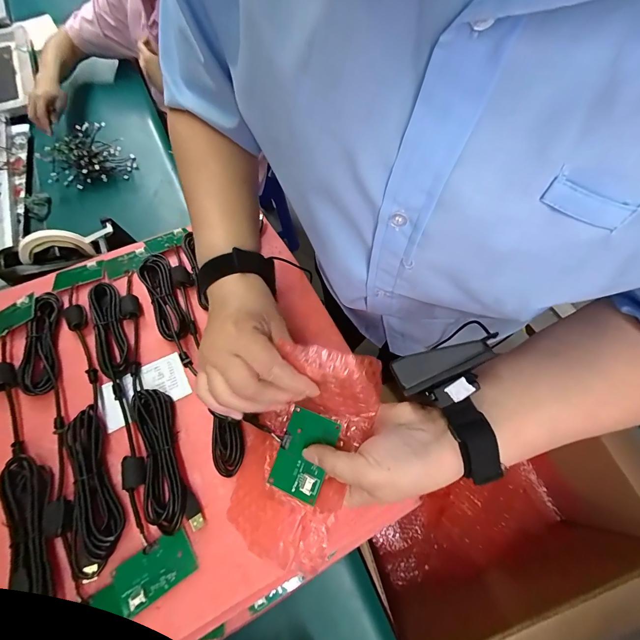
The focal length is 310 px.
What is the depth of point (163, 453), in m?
0.33
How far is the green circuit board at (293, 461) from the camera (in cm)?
26.6
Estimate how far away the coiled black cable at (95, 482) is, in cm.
31.7
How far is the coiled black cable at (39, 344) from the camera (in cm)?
39.9
